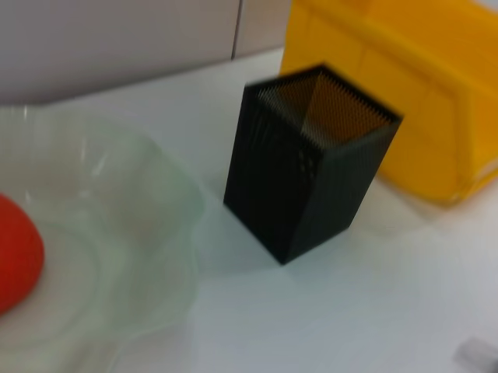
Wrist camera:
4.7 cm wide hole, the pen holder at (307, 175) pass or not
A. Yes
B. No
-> B
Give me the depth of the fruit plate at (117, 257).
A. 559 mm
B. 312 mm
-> B
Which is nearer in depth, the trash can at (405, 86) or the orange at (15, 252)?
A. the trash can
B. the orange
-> B
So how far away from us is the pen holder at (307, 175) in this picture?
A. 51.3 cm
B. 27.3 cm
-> B
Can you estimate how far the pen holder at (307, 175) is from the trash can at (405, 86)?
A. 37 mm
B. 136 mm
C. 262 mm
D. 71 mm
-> B
